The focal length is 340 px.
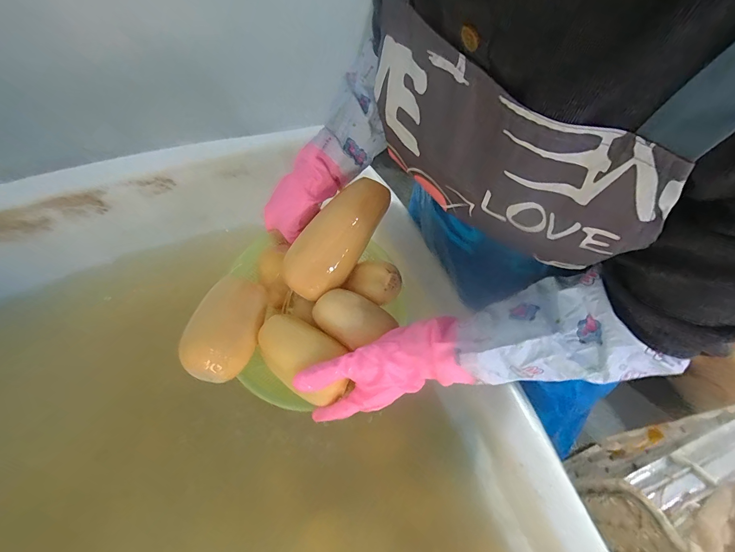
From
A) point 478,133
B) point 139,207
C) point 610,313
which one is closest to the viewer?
point 478,133

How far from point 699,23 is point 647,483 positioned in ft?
2.002

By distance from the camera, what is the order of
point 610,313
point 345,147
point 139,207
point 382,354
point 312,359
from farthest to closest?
point 139,207 > point 345,147 > point 312,359 > point 382,354 > point 610,313

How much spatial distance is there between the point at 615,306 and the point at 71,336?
3.449 feet

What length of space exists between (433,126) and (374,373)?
25.1 centimetres

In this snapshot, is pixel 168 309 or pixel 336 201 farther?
pixel 168 309

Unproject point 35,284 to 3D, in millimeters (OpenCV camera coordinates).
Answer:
(-783, 20, 811)

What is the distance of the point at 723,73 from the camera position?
130 millimetres

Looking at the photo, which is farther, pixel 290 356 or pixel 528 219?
pixel 290 356

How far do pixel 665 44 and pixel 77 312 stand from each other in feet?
3.425

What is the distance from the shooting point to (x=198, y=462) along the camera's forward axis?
2.205ft

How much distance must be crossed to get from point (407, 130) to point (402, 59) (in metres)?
0.049

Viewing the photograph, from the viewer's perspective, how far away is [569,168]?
7.30 inches

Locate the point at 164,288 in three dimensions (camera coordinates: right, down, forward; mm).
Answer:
(-550, 35, 932)

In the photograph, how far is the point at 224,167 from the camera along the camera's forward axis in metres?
0.762

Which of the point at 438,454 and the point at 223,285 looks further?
the point at 438,454

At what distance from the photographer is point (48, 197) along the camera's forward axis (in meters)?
0.709

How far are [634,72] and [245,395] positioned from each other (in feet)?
2.495

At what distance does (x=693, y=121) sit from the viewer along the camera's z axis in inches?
5.50

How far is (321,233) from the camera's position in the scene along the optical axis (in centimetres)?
43.5

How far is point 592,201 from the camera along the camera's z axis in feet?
0.619

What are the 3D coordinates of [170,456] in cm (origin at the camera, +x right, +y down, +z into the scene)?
(-39.3, 35.9, 68.3)

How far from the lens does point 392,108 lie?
0.282 metres
